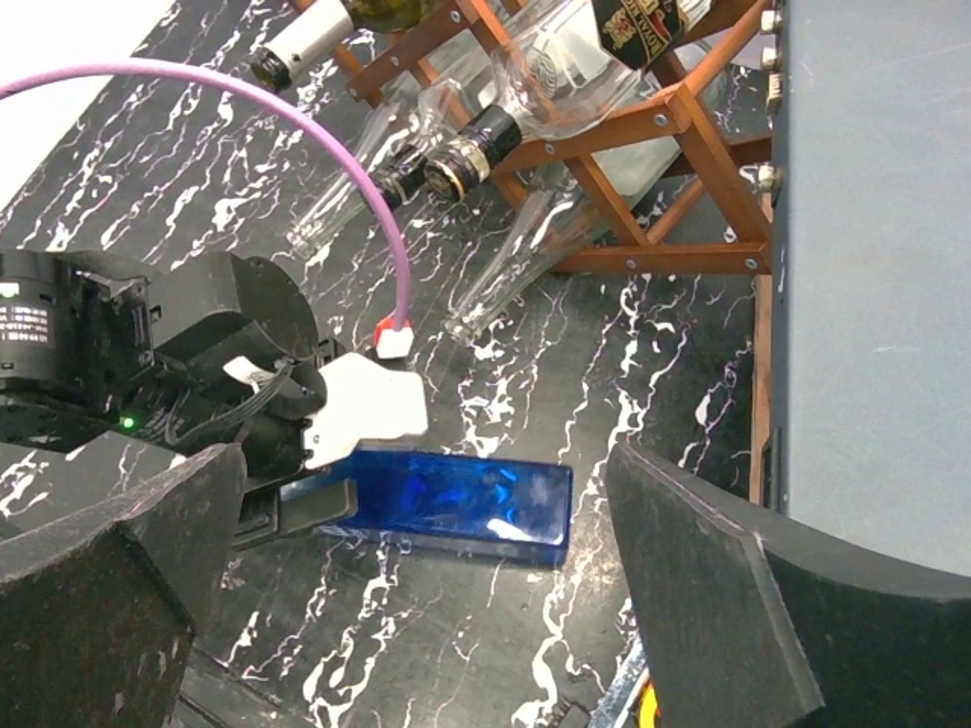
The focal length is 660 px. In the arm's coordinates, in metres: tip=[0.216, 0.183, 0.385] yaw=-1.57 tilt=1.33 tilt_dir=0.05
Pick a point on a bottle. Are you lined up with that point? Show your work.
Bottle: pixel (562, 82)
Spot straight below the gripper: (515, 614)
Gap right in the picture ~ 0.057 m
Gap up in the picture ~ 0.263 m
Picture right, in the arm's axes = (cos(yaw), sin(yaw)) = (cos(-1.57), sin(-1.57)) = (0.001, -1.000)
Picture up, in the arm's axes = (-sin(yaw), cos(yaw)) = (1.000, 0.001)
Move = gap right * picture right + gap up * picture up = 0.057 * (0.001, -1.000) + 0.263 * (1.000, 0.001) = (0.263, -0.057) m
Goal = tip + move = (0.216, 0.183) + (0.263, -0.057) = (0.479, 0.126) m
Distance to move = sqrt(0.263**2 + (-0.057)**2) = 0.269 m
Lined up (within 0.02 m)? 0.269 >= 0.02, so no
